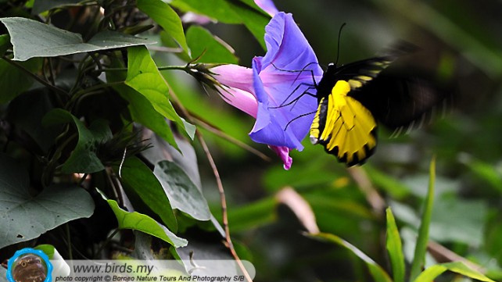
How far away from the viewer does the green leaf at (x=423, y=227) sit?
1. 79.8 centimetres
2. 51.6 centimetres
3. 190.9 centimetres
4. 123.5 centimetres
2. 51.6 centimetres
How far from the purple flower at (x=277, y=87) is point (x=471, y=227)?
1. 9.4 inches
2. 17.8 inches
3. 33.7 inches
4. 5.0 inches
1. 9.4 inches
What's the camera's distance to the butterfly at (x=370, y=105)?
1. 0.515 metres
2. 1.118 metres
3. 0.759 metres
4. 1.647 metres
1. 0.515 metres
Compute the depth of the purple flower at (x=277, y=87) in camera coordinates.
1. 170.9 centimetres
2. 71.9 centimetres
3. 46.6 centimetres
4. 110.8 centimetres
3. 46.6 centimetres
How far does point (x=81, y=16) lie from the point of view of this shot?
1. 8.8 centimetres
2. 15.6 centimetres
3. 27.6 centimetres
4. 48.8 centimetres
4. 48.8 centimetres
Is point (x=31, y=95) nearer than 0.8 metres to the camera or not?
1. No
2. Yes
2. Yes
